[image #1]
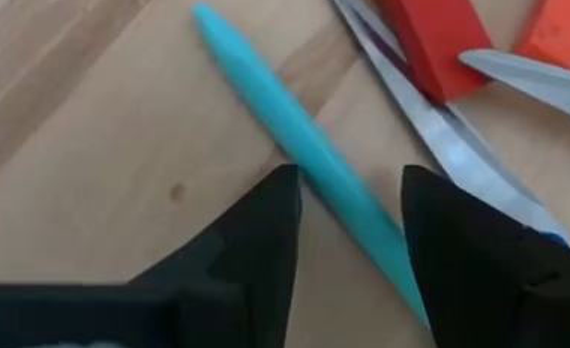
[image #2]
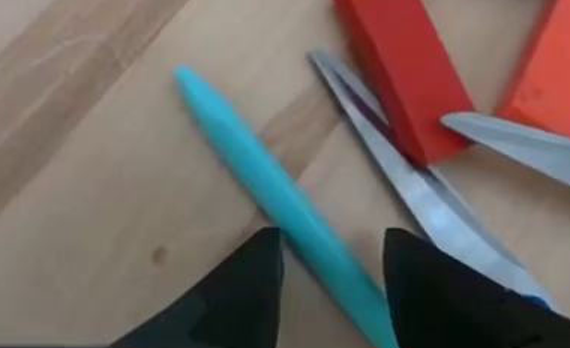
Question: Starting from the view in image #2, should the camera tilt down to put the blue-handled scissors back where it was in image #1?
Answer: yes

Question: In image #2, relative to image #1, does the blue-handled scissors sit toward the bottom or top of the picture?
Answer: bottom

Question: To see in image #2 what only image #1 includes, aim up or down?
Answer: down

